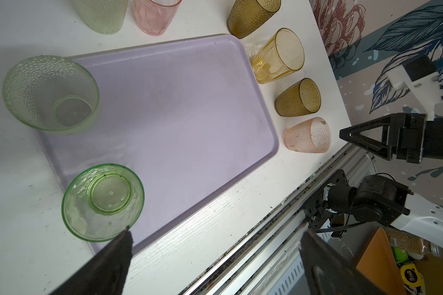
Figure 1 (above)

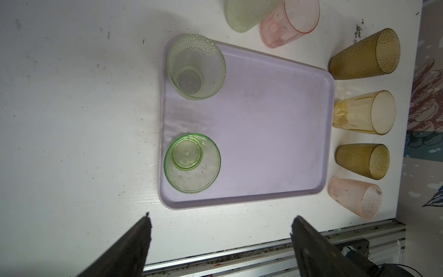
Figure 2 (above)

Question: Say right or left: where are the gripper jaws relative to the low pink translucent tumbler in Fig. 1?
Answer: right

